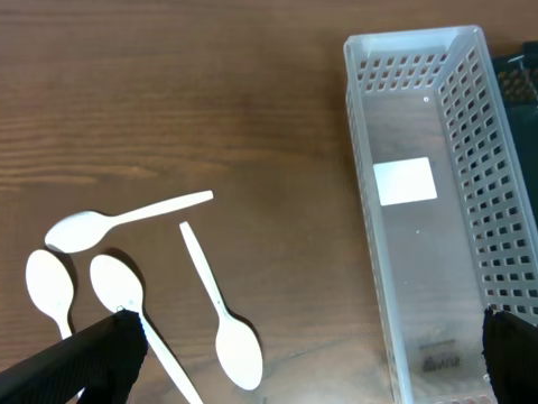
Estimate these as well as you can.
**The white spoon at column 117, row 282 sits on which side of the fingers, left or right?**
Left.

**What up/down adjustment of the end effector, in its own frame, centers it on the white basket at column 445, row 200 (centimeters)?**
Down by 9.3 cm.

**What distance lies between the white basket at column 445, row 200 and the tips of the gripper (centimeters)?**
32.1 cm.

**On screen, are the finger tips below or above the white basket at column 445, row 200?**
Below.

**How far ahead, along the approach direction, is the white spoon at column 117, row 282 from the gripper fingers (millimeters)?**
202 mm.

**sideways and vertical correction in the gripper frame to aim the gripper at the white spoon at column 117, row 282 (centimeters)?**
Left by 18.1 cm, down by 14.5 cm.

